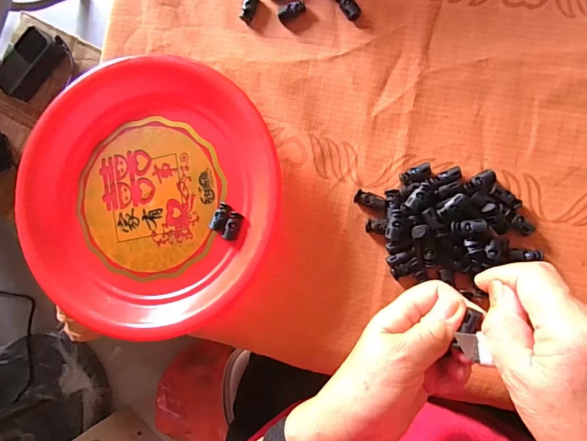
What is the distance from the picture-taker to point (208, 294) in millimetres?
371

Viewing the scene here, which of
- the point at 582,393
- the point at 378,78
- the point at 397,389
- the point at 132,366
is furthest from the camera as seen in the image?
the point at 132,366

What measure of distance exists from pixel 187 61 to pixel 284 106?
0.321 ft

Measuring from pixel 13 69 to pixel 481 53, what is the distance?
2.627 ft

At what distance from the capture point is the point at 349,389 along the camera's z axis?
0.864 ft

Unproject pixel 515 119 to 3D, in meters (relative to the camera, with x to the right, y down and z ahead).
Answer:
(0.196, -0.087, 0.383)

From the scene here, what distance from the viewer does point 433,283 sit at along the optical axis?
0.29 m

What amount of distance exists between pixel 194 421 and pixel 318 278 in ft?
1.93

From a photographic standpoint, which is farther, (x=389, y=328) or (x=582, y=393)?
(x=389, y=328)

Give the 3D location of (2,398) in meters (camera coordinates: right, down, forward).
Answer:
(-0.696, 0.425, 0.929)

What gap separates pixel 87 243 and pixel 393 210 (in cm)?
30.1

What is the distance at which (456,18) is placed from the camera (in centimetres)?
40.2

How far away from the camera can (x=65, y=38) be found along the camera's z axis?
792 mm

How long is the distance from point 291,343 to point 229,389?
19.8 cm

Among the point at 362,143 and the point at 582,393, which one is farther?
the point at 362,143

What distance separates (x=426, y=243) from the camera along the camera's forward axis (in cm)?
37.4

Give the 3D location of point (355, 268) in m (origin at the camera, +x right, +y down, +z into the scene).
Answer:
(0.057, 0.046, 0.385)

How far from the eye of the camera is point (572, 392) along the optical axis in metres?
0.21

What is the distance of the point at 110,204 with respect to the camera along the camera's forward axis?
0.41m

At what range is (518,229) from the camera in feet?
1.20

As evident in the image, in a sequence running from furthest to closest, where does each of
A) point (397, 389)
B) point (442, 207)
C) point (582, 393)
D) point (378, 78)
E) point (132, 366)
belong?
point (132, 366) → point (378, 78) → point (442, 207) → point (397, 389) → point (582, 393)

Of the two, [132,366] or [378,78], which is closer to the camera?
[378,78]

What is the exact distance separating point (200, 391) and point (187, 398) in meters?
0.04
